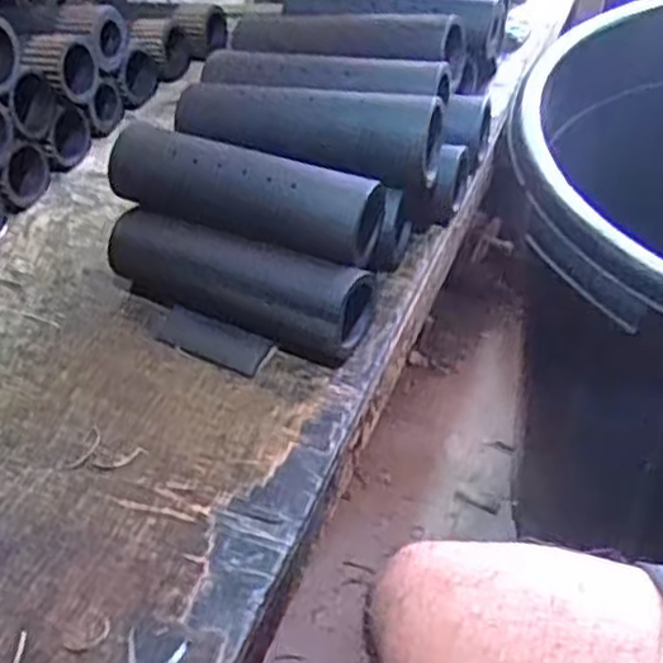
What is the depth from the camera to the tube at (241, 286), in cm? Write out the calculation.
Edges: (107, 251), (370, 322)
Physical span across the line of sight ≈ 17.8 cm
Apparent span = √((370 - 107)² + (322 - 251)²) = 272 px
Focal length ≈ 840 px
Distance from the camera = focal length × physical span / apparent span = 840 × 17.8 / 272 = 55.0 cm
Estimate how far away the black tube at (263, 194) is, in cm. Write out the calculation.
Edges: (108, 161), (380, 230)
Physical span across the line of sight ≈ 18.1 cm
Apparent span = √((380 - 108)² + (230 - 161)²) = 281 px
Distance from the camera = focal length × physical span / apparent span = 840 × 18.1 / 281 = 54.1 cm
